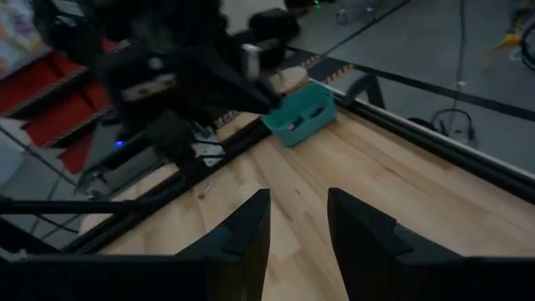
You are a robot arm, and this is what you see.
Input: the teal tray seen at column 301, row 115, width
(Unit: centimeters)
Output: 16.5 cm
